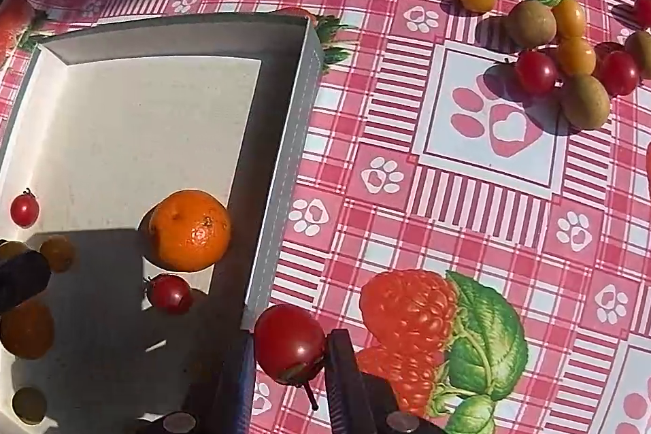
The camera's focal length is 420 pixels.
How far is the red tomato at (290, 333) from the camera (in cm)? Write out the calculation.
Real span ≈ 2.3 cm
Edges: (282, 384), (296, 306)
Span in pixels = √((296 - 282)² + (384 - 306)²) = 79 px
Depth = focal length · real span / span in pixels = 420 · 2.3 / 79 = 12.2 cm
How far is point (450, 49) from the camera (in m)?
0.194
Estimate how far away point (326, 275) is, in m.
0.198
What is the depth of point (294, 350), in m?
0.114
